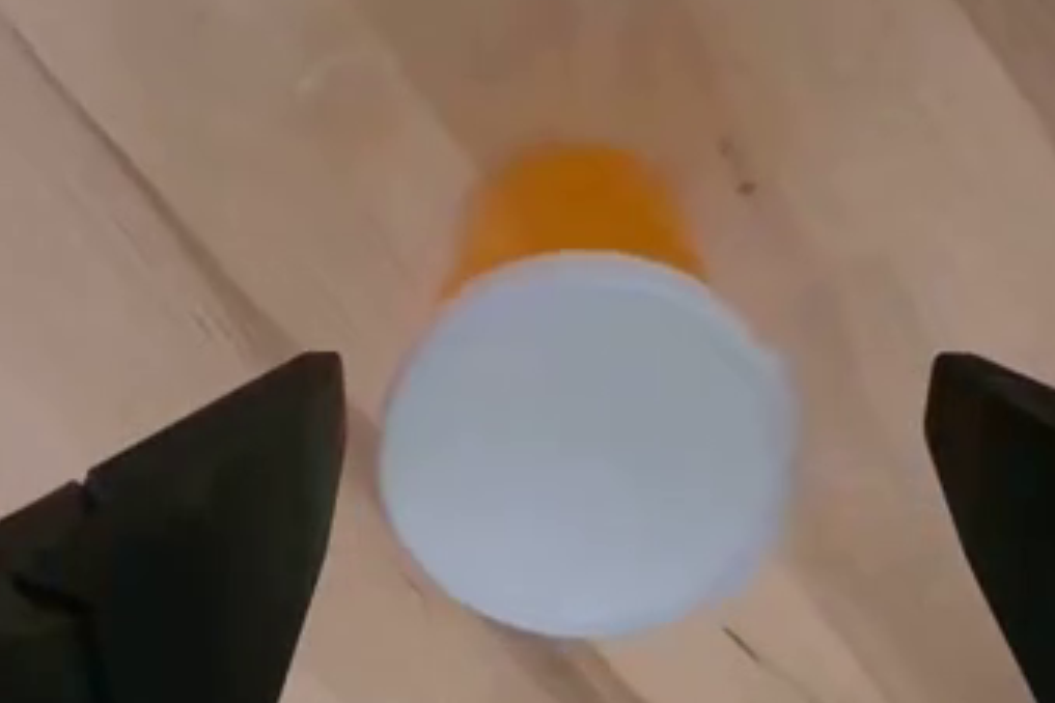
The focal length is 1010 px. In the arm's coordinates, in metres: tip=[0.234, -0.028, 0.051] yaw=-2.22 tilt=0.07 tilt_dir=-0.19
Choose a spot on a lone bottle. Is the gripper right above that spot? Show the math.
Lone bottle: at (583, 415)
Where the gripper would land: (651, 389)
Gap right in the picture ~ -0.007 m
Gap up in the picture ~ -0.002 m
Picture right, in the arm's axes = (cos(yaw), sin(yaw)) = (cos(-2.22), sin(-2.22)) = (-0.605, -0.797)
Picture up, in the arm's axes = (-sin(yaw), cos(yaw)) = (0.797, -0.605)
Move = gap right * picture right + gap up * picture up = -0.007 * (-0.605, -0.797) + (-0.002) * (0.797, -0.605) = (0.003, 0.007) m
Target = tip + move = (0.234, -0.028) + (0.003, 0.007) = (0.237, -0.021) m
Distance to move = sqrt(0.003**2 + 0.007**2) = 0.008 m
Lined up (within 0.02 m)? 0.008 < 0.02, so yes
